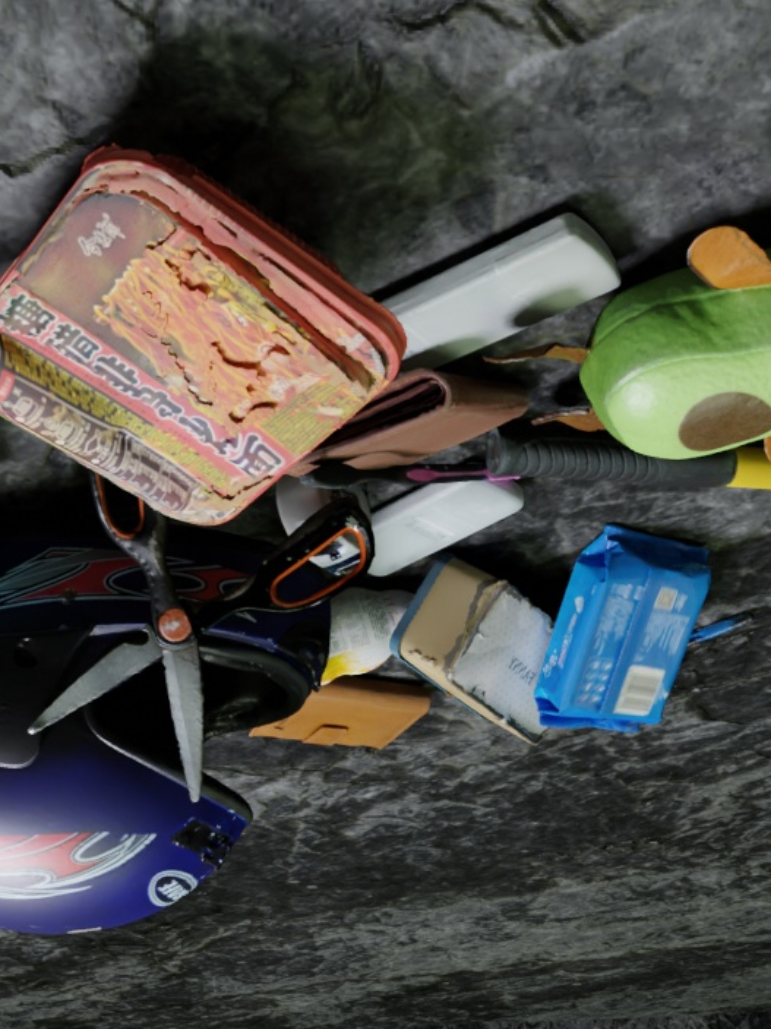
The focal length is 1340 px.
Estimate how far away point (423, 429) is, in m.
0.749
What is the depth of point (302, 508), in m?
0.810
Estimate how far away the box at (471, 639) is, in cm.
97.8
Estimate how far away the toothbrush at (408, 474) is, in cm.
79.4
